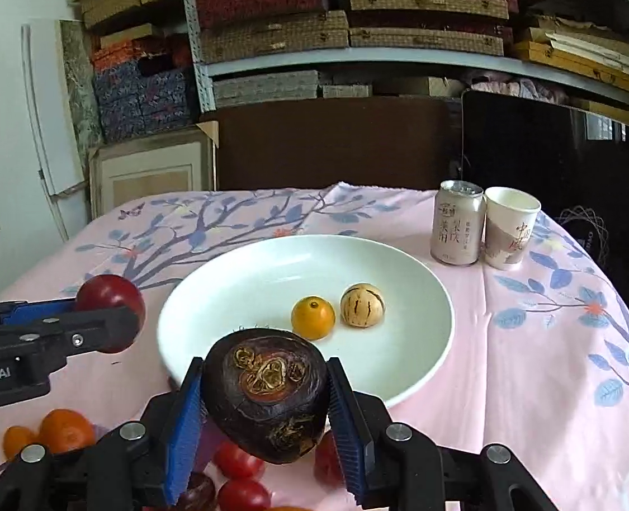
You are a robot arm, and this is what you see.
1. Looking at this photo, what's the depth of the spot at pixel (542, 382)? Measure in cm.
approx. 22.5 cm
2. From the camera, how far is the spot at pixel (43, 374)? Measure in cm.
approx. 7.6 cm
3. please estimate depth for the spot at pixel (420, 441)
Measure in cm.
approx. 7.1 cm
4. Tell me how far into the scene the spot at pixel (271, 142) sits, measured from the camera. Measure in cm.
approx. 117.1 cm
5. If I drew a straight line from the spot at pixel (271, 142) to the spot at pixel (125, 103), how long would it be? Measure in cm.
approx. 75.3 cm
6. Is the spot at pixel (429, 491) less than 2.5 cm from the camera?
no
